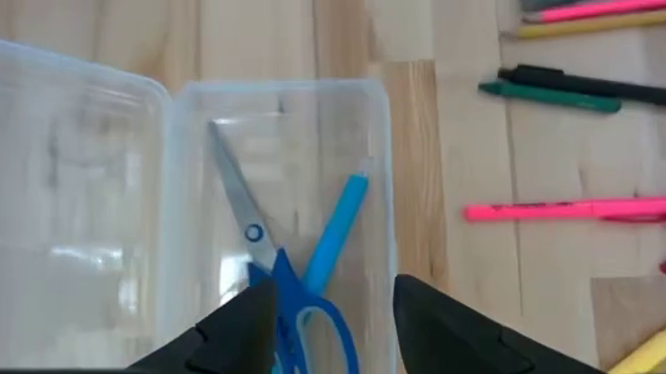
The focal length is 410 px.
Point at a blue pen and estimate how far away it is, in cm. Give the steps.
Position in the image: (336, 228)
Endpoints: (309, 291), (371, 161)
Span in pixels = √((371 − 309)² + (291 − 161)²) = 144 px
Real span ≈ 9.2 cm
Depth = focal length × real span / span in pixels = 410 × 9.2 / 144 = 26.2 cm
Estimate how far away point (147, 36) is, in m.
0.277
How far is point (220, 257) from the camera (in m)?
0.259
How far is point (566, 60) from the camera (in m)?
0.265
